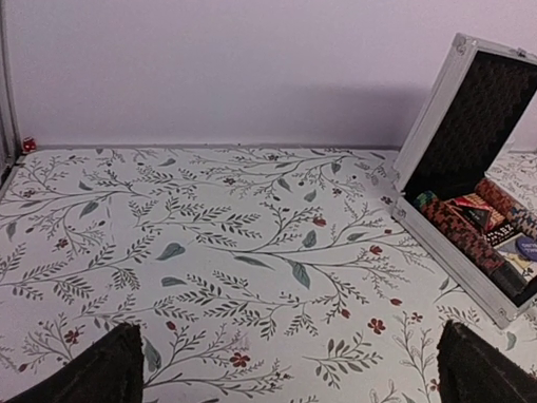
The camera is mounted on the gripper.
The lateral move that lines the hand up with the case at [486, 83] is 8.8 in right.
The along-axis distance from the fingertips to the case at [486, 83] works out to 12.0 in.
